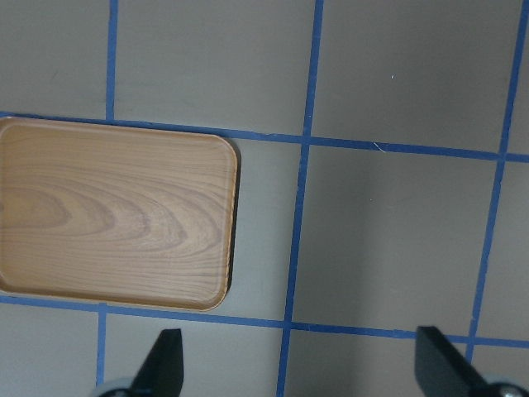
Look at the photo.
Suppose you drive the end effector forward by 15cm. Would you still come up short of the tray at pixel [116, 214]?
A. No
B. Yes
B. Yes
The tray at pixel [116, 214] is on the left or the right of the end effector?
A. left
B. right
A. left
